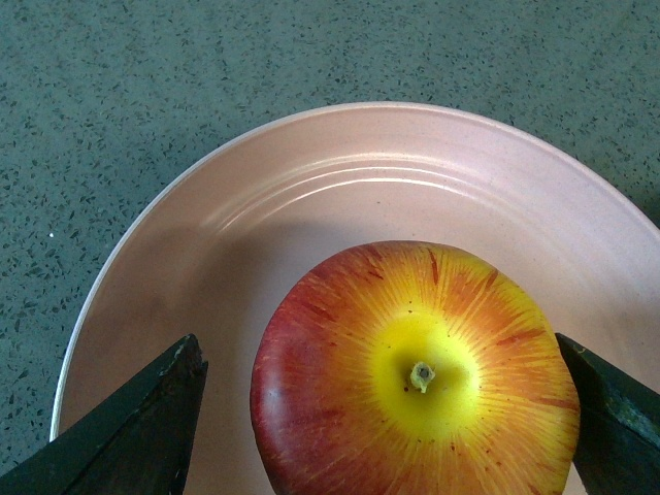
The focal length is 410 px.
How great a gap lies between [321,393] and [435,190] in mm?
113

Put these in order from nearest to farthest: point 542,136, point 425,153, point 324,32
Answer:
point 425,153
point 542,136
point 324,32

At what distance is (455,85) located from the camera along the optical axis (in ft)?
0.655

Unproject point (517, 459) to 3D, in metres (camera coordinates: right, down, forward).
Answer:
(0.032, 0.035, 0.069)

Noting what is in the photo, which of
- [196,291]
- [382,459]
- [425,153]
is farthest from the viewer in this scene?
[425,153]

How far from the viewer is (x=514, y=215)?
16.0cm

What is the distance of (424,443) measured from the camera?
7.0 cm

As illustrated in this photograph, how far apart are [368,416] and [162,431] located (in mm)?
40

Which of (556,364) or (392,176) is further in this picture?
(392,176)

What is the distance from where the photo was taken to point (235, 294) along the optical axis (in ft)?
0.467

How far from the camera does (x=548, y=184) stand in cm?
15.2

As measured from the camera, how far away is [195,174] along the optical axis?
0.135 meters

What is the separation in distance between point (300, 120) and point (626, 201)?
116 mm

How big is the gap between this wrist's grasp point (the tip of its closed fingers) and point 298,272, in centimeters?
5.3

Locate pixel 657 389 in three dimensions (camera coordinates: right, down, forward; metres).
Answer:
(0.103, 0.043, 0.128)

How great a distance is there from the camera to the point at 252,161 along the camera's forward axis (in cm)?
14.5

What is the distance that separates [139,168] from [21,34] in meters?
0.105

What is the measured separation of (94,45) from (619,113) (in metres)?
0.257

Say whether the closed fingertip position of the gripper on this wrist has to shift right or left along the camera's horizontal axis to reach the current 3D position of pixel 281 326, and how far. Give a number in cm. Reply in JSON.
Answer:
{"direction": "left", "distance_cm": 1.9}

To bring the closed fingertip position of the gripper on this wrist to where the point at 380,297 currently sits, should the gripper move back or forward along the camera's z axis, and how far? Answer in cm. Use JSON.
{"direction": "back", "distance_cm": 2.2}

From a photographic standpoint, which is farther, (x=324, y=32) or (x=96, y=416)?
(x=324, y=32)

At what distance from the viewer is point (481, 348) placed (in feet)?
0.250

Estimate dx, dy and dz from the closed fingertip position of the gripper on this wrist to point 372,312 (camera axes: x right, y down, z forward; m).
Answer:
(-0.001, -0.010, -0.023)

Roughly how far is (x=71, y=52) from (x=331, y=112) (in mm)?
140

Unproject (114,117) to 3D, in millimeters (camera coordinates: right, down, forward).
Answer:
(-95, -60, 180)

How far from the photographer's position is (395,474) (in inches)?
2.63
